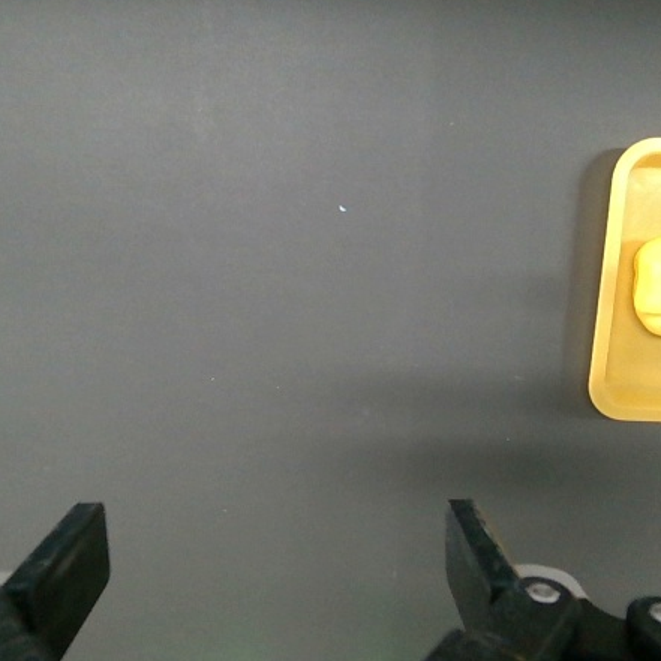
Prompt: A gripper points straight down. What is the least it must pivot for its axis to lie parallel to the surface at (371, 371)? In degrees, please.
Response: 90

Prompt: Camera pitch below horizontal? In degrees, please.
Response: 79

